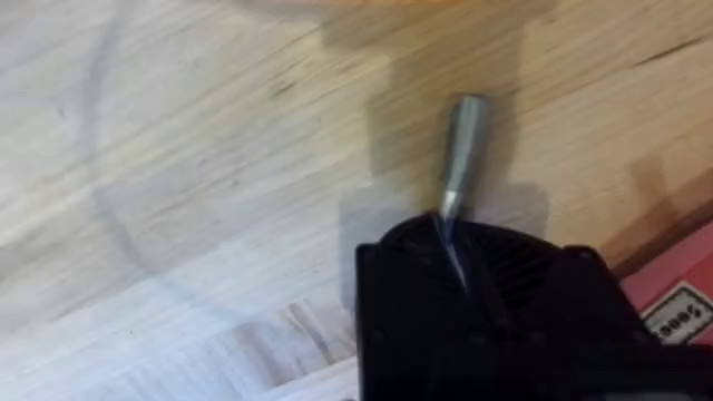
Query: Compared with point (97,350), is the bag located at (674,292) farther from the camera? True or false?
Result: False
